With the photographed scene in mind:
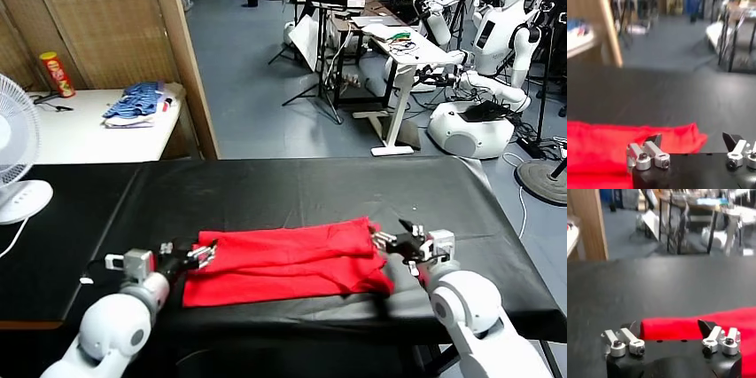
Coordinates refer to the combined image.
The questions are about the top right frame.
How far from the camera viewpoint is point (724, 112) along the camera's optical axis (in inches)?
16.57

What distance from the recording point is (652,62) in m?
2.986

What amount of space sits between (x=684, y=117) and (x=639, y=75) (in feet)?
0.944

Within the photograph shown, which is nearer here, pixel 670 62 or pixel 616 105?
pixel 616 105

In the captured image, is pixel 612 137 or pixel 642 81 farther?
pixel 642 81

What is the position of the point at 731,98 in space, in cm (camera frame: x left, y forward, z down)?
(-20.5, 47.1, 1.1)

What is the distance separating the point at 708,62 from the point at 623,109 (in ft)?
8.548

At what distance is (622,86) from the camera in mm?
571

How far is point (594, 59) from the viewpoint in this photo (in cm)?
132.8

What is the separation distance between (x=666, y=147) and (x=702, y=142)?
0.076m

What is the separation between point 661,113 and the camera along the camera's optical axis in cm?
43.7

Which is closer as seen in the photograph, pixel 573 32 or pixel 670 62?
pixel 573 32

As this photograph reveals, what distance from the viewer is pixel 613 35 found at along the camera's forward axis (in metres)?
1.152

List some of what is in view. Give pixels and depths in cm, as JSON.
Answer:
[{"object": "shirt", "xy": [581, 146], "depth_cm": 34.3}]

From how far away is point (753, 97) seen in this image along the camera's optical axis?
466mm

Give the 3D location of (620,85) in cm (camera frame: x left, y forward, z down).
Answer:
(13.0, 57.5, -2.7)

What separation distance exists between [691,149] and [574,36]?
3.401 ft

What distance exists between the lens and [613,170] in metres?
0.293
